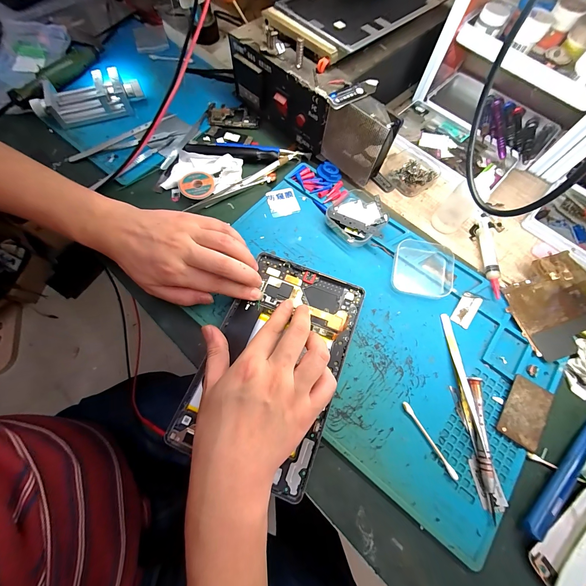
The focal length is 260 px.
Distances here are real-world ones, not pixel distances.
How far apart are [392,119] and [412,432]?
1.058 feet

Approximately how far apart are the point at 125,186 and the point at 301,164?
0.232 meters

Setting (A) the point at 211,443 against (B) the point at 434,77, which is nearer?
(A) the point at 211,443

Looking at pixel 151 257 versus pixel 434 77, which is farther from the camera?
pixel 434 77

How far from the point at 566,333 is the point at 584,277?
76 mm

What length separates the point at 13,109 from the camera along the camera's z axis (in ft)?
1.187

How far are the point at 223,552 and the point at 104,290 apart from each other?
119.1 cm

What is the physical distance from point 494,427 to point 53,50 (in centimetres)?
78.7

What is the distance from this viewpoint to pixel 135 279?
10.12 inches

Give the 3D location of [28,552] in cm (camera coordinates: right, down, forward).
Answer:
(-22.8, 22.3, 22.5)

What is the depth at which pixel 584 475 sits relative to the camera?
23.4 centimetres

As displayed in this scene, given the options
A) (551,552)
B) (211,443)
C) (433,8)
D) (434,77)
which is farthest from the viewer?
(434,77)

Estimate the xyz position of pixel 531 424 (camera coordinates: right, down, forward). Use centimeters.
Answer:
(22.5, 12.4, 24.6)

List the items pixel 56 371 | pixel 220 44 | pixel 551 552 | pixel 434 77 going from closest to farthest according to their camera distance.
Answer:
pixel 551 552
pixel 434 77
pixel 220 44
pixel 56 371

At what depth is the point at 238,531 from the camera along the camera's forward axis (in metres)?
0.171

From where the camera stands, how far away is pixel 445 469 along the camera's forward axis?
0.768 feet

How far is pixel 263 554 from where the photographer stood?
0.183 m

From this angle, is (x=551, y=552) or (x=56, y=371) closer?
(x=551, y=552)

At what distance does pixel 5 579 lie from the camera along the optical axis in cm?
20.6

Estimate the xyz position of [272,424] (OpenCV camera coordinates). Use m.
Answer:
(-0.016, 0.099, 0.196)

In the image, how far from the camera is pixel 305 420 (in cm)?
20.8

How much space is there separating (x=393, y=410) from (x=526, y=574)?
150 millimetres

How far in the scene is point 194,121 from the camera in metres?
0.390
